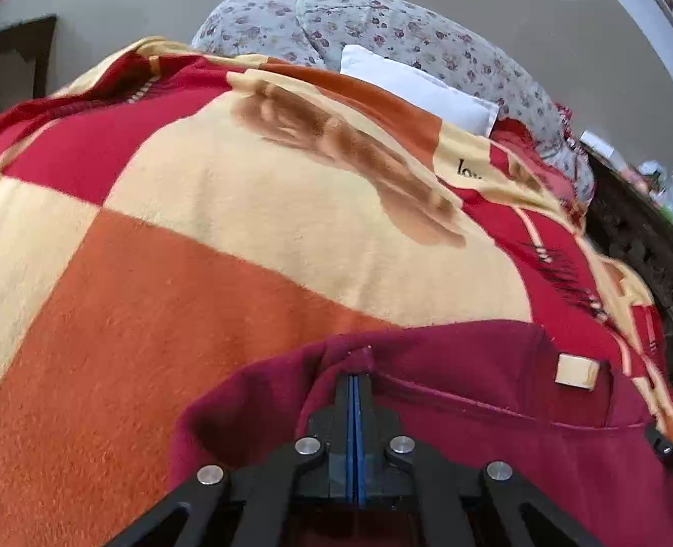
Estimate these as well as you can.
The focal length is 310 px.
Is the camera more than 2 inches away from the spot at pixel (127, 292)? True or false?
true
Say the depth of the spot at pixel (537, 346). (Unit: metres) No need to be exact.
That's 0.15 metres.
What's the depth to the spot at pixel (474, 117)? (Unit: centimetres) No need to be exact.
64 centimetres or so.
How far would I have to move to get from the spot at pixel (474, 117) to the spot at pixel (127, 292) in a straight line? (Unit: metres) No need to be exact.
0.79 metres
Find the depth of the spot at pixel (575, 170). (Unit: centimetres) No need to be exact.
79 centimetres.
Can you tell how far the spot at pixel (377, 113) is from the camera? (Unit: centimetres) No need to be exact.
Maybe 36 centimetres.
